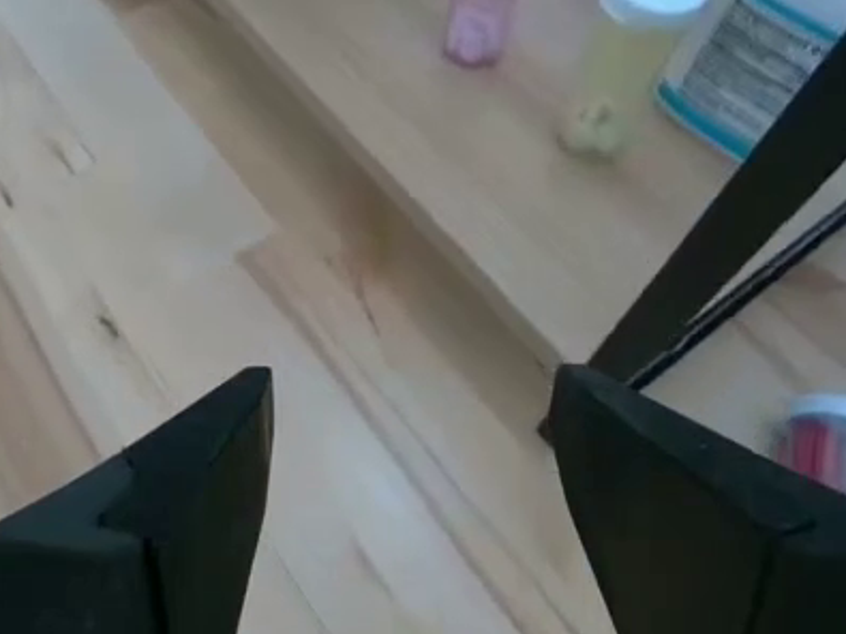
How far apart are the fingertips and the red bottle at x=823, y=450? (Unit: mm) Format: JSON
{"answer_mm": 174}

